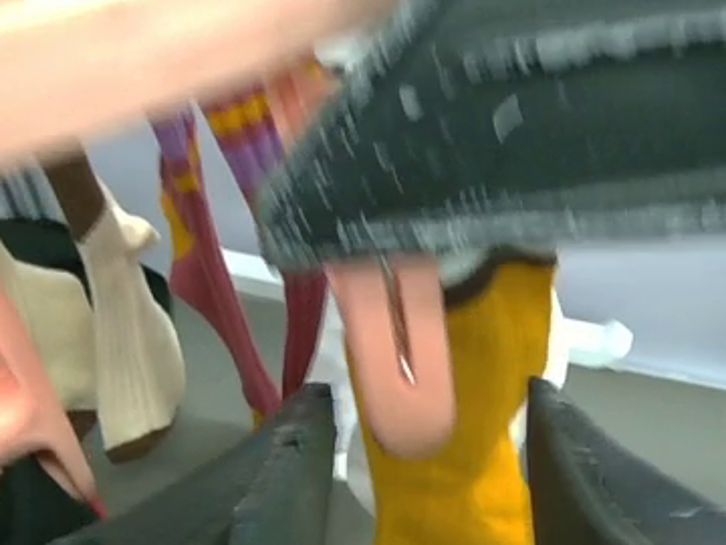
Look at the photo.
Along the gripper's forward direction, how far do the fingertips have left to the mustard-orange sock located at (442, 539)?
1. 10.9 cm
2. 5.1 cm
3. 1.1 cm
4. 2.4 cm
2

